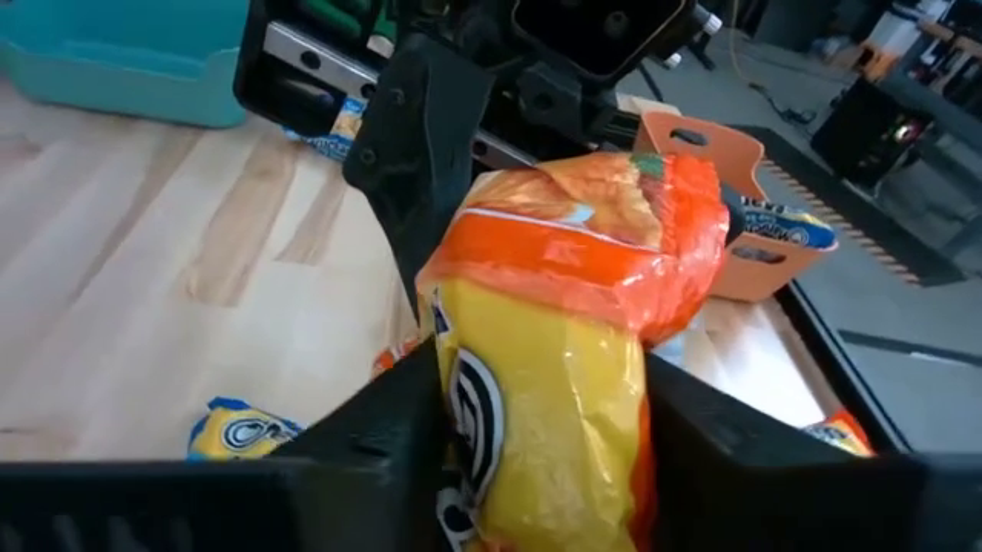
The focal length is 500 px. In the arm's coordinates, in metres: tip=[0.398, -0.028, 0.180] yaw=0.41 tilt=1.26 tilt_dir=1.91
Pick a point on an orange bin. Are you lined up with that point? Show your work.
Orange bin: at (764, 261)
Spot straight below the gripper: (534, 361)
Offset right in the image ≈ 0.241 m
Offset up in the image ≈ 0.246 m
Image right, in the arm's axes = (cos(yaw), sin(yaw)) = (cos(0.41), sin(0.41)) = (0.917, 0.399)
Image up, in the arm's axes = (-sin(yaw), cos(yaw)) = (-0.399, 0.917)
Move = offset right · image right + offset up · image up = 0.241 · (0.917, 0.399) + 0.246 · (-0.399, 0.917) = (0.123, 0.322) m
New position = tip + move = (0.398, -0.028) + (0.123, 0.322) = (0.521, 0.294) m
Length of the move = √(0.123² + 0.322²) = 0.345 m
Lined up (within 0.02 m)? 0.345 ≥ 0.02, so no
